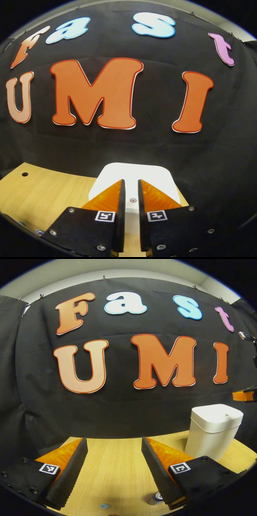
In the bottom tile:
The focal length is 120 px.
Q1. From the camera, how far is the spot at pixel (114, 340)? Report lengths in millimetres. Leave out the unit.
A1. 491

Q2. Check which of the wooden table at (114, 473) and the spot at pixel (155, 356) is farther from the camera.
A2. spot at pixel (155, 356)

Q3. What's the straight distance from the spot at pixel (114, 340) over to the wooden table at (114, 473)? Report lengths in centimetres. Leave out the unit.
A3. 64.3

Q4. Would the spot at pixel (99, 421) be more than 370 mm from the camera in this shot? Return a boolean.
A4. True

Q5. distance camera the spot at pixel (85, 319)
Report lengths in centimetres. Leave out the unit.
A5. 47.0

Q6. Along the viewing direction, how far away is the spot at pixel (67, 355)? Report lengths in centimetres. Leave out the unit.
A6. 49.9

